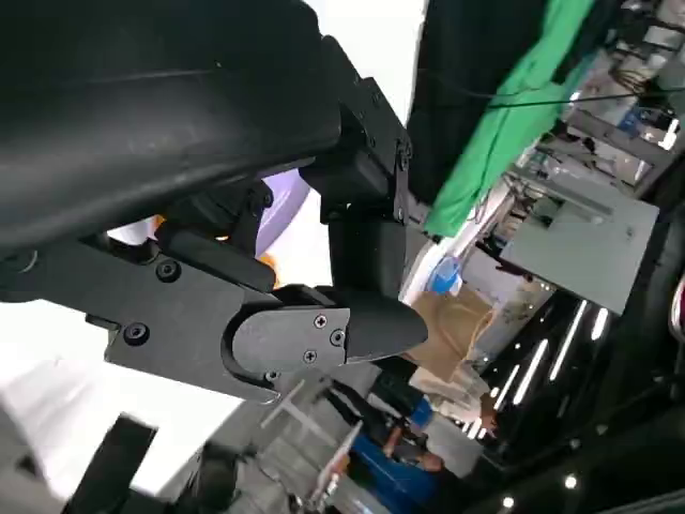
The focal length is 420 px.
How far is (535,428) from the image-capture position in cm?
447.9

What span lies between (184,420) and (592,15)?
0.967 m

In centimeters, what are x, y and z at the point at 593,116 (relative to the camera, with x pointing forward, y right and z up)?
(468.1, 275.0, 160.5)

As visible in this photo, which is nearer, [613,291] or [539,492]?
[613,291]

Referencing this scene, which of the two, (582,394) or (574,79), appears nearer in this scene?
(574,79)

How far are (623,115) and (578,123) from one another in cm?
51.3

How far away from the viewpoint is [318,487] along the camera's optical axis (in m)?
3.840

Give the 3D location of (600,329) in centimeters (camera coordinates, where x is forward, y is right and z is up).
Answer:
(404.7, 244.6, -68.7)

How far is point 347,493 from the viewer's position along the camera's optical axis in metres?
4.367

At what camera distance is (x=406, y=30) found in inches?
18.52

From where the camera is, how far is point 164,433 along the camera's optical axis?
52.1 cm

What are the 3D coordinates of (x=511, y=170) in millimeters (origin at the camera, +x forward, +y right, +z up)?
(1315, 509, 276)

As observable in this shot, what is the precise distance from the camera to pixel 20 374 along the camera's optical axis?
28.4 centimetres

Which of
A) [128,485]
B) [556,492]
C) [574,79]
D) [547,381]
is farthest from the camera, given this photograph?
[547,381]

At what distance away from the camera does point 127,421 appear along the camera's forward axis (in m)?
0.252

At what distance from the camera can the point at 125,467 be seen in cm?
23.2

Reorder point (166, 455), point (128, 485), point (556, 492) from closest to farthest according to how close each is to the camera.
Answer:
point (128, 485), point (166, 455), point (556, 492)

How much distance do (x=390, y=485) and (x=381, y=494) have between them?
5.06 inches

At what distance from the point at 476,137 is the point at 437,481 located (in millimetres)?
4663

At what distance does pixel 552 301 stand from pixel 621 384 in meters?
1.553

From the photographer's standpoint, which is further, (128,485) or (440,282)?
(440,282)

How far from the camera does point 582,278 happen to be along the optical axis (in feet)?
3.719

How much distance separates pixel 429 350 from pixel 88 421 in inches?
45.04
